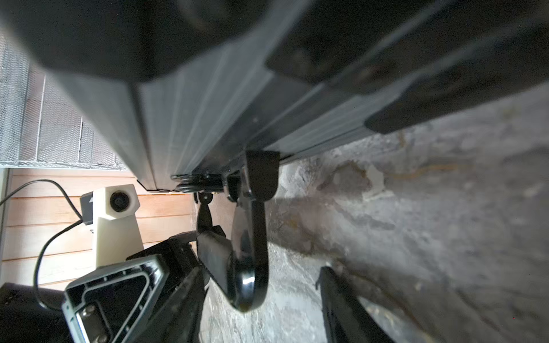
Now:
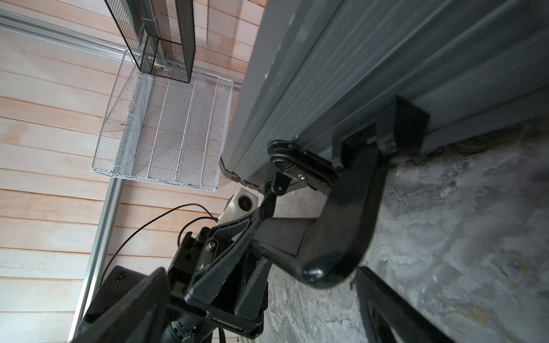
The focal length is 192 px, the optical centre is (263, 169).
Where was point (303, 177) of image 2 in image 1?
moved
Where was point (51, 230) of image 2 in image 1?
out of view
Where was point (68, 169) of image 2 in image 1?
out of view
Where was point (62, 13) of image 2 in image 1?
out of view
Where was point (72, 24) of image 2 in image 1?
out of view
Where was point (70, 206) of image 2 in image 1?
out of view
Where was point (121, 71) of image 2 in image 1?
out of view
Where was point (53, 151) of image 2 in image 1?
out of view
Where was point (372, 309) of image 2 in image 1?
on the gripper
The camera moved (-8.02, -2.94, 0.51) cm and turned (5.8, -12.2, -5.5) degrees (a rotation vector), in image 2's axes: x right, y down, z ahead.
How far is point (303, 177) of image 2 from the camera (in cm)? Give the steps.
In image 1: it moved, so can't triangulate
Depth ≈ 12.6 cm
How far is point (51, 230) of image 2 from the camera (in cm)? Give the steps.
In image 1: out of view, so can't triangulate
Depth ≈ 52.3 cm
